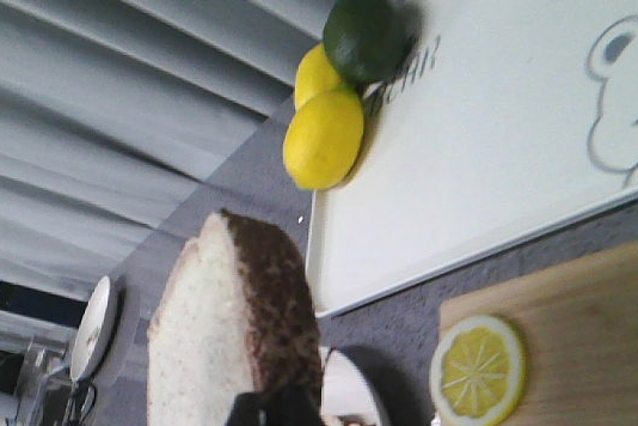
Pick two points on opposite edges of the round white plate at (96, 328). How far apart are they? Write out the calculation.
Real span ≈ 19.5 cm
Edges: (77, 380), (111, 285)
Span in pixels = sqrt((111 - 77)^2 + (380 - 285)^2) = 101 px
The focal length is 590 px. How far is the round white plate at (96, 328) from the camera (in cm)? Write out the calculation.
Distance = focal length * real span / span in pixels = 590 * 19.5 / 101 = 113.9 cm
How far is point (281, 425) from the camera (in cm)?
9.9
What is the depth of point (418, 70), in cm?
45.7
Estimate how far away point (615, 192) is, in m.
0.271
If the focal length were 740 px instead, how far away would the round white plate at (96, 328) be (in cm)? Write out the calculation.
Distance = focal length * real span / span in pixels = 740 * 19.5 / 101 = 142.9 cm
